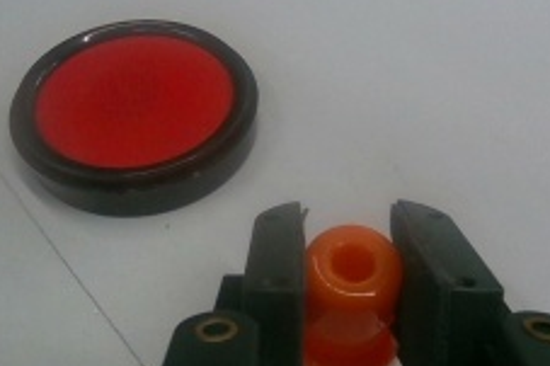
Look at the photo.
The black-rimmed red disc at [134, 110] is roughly 2.6in across.
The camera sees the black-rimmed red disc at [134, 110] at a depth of 5.8in.
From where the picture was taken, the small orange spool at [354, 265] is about 3.7in away.
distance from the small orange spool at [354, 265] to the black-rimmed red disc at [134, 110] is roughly 3.4in
